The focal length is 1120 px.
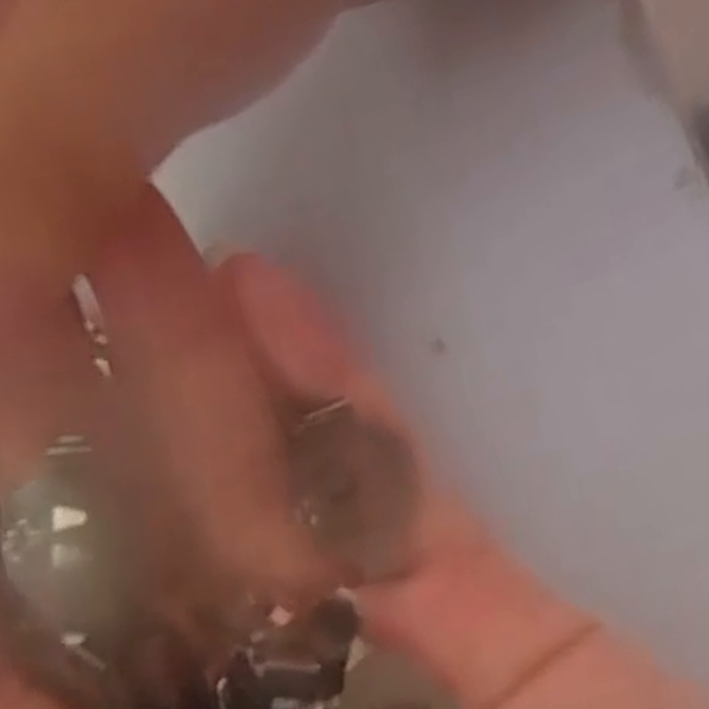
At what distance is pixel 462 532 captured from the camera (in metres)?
0.14

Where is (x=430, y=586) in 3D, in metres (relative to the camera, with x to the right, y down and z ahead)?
(0.009, 0.028, 0.136)

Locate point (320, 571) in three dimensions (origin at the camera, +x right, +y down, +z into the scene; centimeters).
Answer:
(-0.4, 2.6, 13.3)

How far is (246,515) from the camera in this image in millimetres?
132

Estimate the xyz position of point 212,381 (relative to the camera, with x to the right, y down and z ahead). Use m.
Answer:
(-0.017, 0.003, 0.133)

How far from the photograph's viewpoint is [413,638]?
0.428 feet

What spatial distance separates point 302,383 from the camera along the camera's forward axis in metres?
0.14

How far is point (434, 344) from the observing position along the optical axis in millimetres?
231

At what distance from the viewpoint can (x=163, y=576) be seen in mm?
127

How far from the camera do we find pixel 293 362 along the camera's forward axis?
0.458 ft

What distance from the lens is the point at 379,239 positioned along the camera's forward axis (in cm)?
22.9

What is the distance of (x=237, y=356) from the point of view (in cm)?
13.5
